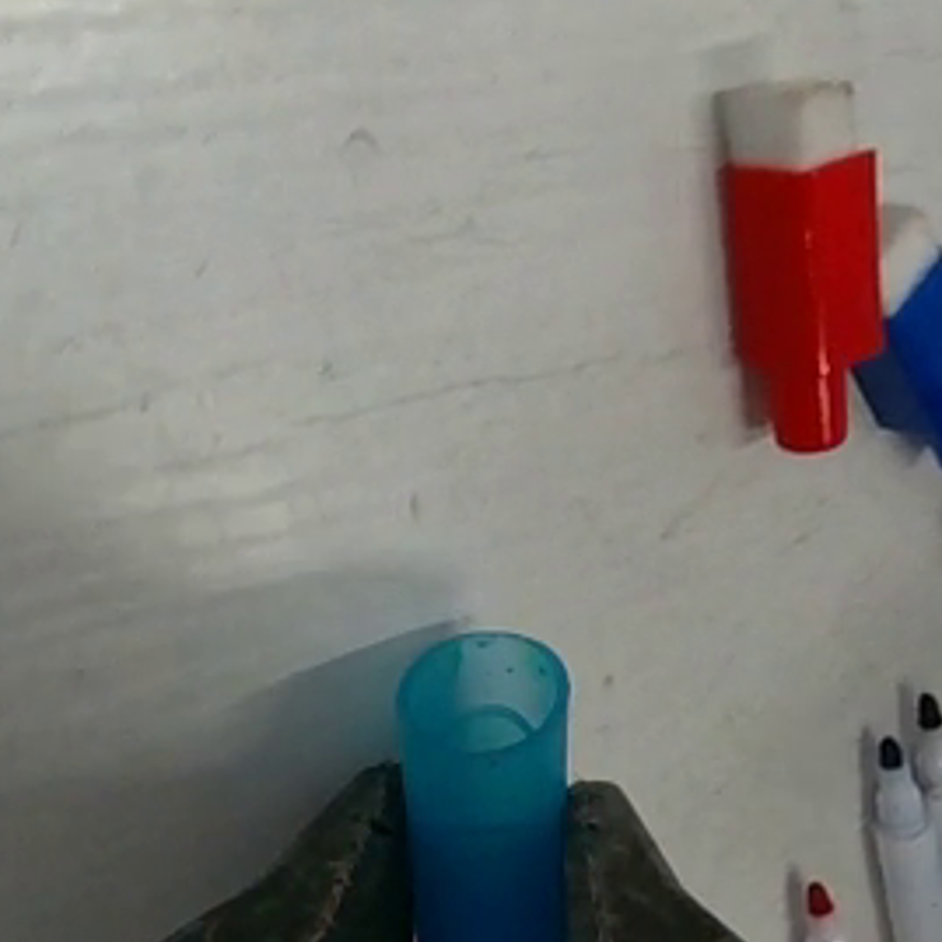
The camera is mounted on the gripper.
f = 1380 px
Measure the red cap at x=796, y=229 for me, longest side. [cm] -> around 3.2 centimetres
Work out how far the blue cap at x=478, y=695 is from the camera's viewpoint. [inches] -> The depth is 5.2 inches.
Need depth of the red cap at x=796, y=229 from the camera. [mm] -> About 148 millimetres from the camera.
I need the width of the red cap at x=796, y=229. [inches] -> Looks like 0.6 inches.
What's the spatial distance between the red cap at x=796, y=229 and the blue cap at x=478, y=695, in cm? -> I'd say 6.2 centimetres.
